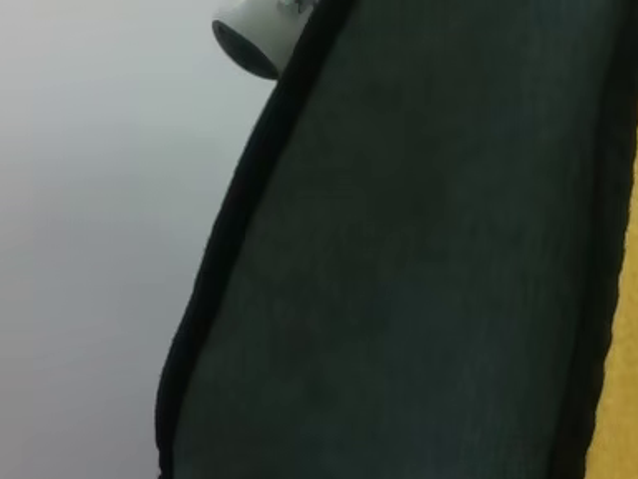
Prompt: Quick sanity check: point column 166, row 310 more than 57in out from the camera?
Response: no

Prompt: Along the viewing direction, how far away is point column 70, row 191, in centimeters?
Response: 73.6cm

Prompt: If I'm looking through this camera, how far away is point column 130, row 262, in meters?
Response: 0.746m

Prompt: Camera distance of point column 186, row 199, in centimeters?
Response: 75.5cm

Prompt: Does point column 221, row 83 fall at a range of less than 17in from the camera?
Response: no

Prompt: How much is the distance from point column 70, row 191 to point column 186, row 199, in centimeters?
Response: 8.3cm

